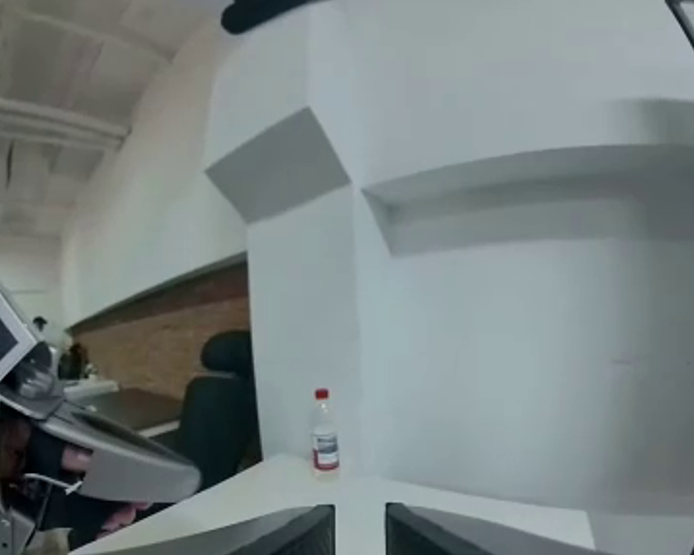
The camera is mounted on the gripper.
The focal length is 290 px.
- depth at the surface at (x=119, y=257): 1809 mm.
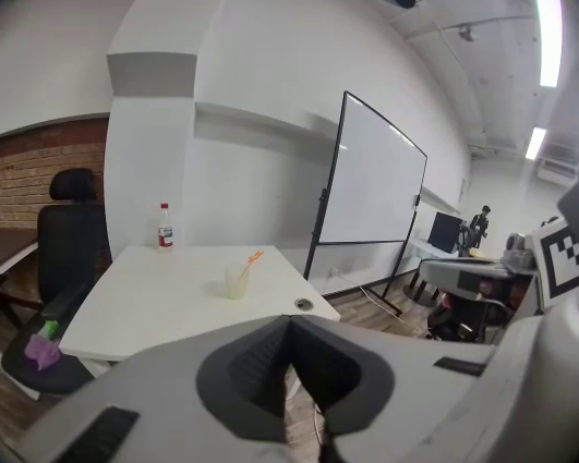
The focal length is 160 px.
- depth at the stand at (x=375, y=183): 984 mm.
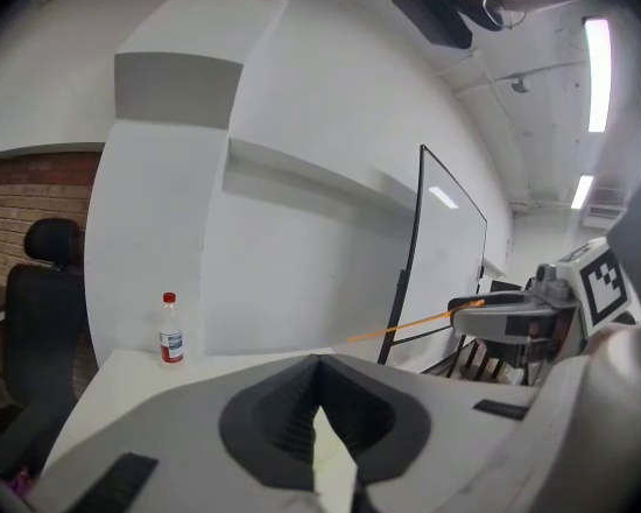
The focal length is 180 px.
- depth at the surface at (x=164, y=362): 314 mm.
